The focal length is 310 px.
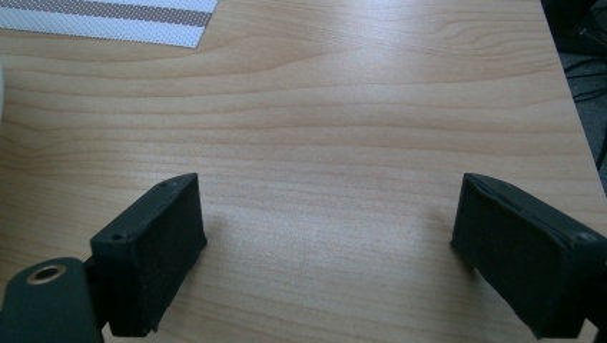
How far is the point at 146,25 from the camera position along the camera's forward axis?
0.499ft

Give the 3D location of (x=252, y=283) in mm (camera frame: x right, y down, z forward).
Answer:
(-16, 35, 96)

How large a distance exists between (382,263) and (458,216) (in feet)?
0.091

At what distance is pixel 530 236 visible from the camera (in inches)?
2.51

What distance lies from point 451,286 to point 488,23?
132 mm

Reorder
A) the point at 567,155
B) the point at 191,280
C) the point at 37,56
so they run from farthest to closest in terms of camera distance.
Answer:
the point at 37,56 → the point at 567,155 → the point at 191,280

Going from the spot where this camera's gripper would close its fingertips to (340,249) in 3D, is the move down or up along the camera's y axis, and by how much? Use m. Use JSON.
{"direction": "down", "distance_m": 0.019}

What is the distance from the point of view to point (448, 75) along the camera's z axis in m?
0.137

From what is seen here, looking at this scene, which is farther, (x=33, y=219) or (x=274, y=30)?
(x=274, y=30)

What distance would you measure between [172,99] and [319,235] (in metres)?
0.084

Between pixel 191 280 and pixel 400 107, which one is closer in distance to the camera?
pixel 191 280

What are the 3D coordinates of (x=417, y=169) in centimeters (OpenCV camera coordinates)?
(4.2, -0.1, 11.5)

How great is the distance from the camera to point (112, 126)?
0.124 meters

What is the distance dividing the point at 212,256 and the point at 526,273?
0.084 metres

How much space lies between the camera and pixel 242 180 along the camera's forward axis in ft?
0.370

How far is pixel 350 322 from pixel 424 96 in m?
0.094

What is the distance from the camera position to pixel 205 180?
113mm

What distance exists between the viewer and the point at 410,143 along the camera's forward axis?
0.394 ft

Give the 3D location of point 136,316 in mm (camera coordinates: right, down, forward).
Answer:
(-33, 29, 62)

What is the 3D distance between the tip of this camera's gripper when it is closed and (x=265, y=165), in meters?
0.025

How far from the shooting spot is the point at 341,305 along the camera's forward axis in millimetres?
93

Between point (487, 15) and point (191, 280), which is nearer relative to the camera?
point (191, 280)

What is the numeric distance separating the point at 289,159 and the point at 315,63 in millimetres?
51

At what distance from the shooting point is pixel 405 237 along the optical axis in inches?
4.05

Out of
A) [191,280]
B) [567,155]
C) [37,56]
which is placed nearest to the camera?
[191,280]

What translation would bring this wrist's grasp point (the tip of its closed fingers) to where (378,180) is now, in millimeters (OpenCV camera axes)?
(19, -3, 0)

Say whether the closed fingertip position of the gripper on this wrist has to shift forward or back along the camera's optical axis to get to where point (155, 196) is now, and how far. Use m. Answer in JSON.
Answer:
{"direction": "back", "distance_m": 0.039}
